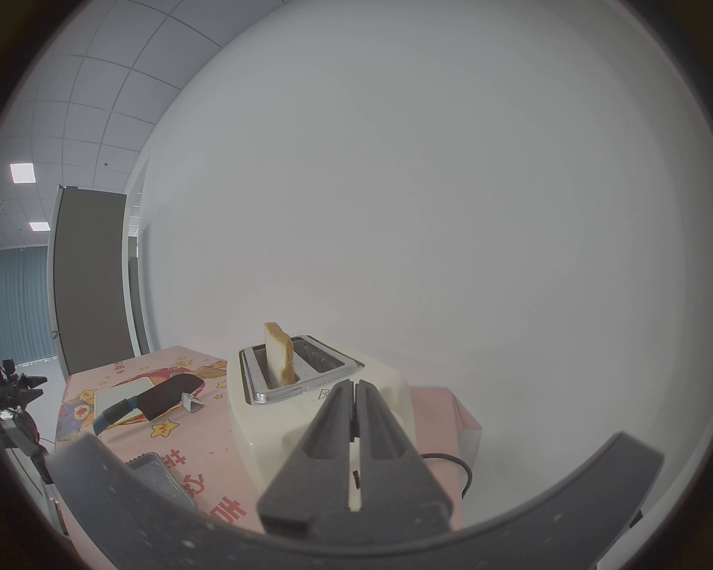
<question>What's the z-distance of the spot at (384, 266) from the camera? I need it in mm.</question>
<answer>Around 374mm</answer>
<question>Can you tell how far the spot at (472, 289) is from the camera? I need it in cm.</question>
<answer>Around 32.2cm</answer>
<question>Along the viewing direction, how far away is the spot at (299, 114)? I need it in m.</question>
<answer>Around 0.413m</answer>
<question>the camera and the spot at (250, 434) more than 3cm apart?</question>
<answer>Yes</answer>
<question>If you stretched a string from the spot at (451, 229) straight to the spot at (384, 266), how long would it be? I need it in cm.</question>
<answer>Around 14.6cm</answer>
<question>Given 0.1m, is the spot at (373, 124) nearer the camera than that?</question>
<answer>No</answer>
